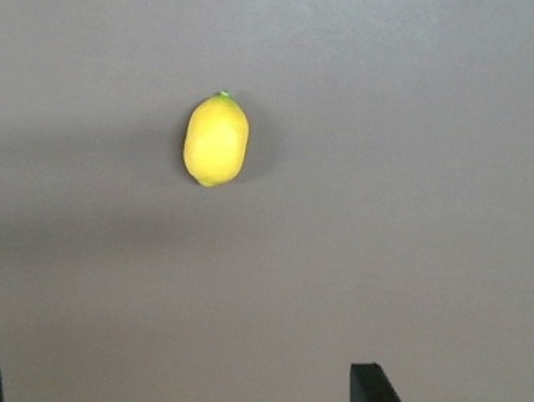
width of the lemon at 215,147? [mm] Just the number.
58
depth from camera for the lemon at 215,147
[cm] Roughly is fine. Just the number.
55
